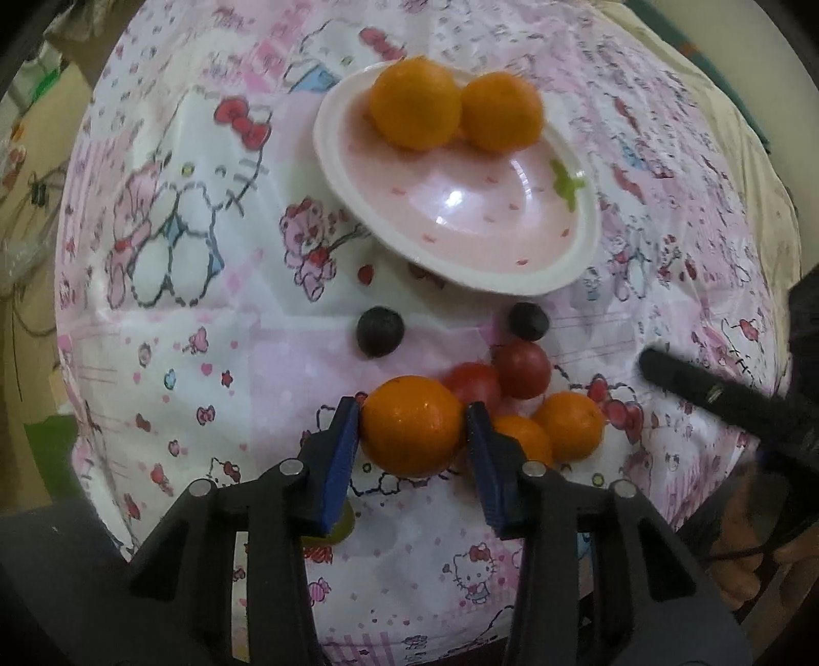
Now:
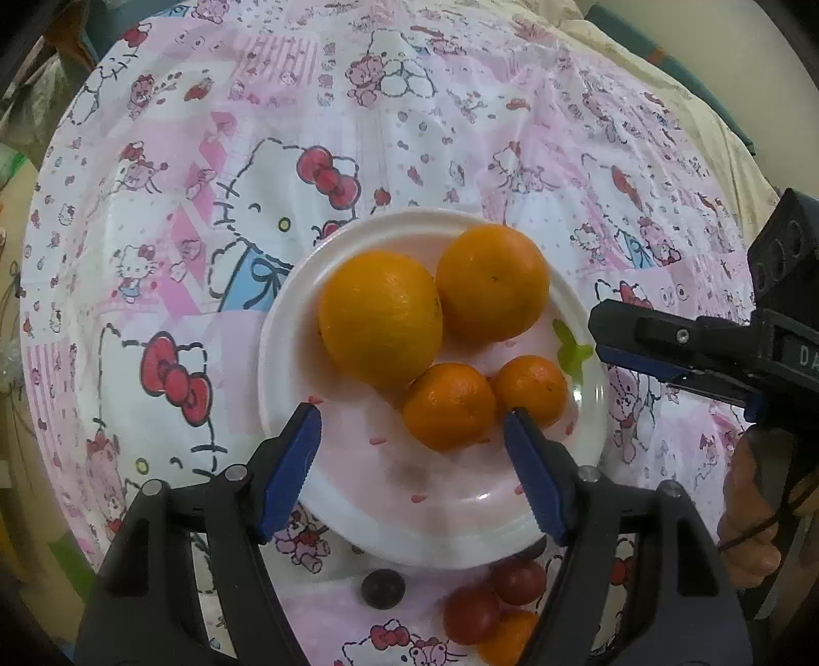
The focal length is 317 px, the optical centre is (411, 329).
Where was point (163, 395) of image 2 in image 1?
[229, 127]
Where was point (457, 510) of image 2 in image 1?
[464, 259]
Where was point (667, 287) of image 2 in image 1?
[658, 191]
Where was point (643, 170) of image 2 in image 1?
[646, 111]
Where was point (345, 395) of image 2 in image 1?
[378, 155]
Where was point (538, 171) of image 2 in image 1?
[548, 80]
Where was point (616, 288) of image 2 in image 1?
[607, 163]
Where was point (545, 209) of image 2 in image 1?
[550, 102]
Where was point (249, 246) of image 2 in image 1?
[318, 64]
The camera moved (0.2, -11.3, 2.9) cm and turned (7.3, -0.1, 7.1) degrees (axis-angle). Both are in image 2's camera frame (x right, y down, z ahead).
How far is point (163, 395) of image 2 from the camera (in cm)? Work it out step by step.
In image 1: (229, 127)
Lens distortion: too large to triangulate
Depth: about 11.1 cm
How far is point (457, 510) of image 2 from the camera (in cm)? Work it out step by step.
In image 1: (464, 259)
Lens distortion: too large to triangulate
Depth: about 14.2 cm
